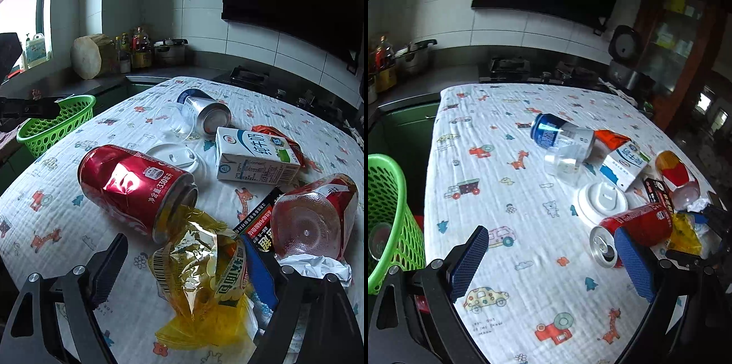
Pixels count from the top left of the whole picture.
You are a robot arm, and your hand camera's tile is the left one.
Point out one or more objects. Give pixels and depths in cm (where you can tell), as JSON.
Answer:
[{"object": "crumpled yellow wrapper", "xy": [204, 283], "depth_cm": 8.6}, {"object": "milk carton", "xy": [254, 162], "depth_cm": 18.8}, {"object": "dented red can", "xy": [131, 184], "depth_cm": 12.6}, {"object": "red label", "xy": [349, 205]}, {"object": "white lid", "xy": [176, 159], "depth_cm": 21.2}]

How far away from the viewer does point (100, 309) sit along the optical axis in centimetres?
10.5

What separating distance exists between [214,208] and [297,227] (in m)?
0.095

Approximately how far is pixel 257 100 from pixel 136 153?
19.48 inches

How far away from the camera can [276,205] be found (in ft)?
0.408

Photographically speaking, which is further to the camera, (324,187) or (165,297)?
(165,297)

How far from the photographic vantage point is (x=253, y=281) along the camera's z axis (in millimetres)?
79

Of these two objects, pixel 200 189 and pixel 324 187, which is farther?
pixel 200 189

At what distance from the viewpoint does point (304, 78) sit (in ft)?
2.423

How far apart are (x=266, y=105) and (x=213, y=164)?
14.50 inches

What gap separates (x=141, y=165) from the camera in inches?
5.36

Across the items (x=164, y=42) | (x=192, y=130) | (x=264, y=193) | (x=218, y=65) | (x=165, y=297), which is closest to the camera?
(x=165, y=297)

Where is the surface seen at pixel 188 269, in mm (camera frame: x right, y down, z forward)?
(4, 52, 94)

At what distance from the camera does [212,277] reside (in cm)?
8.6

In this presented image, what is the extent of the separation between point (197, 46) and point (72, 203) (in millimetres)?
1251

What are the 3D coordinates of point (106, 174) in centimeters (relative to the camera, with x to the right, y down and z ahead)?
(-6.4, -0.7, 13.6)

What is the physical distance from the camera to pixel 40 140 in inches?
12.15

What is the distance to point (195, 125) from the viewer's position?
0.257 m
